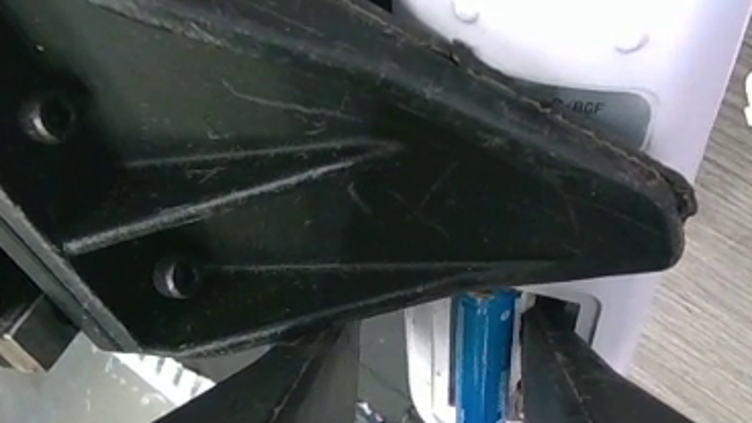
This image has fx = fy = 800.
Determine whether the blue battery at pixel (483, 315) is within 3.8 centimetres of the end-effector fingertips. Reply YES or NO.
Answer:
YES.
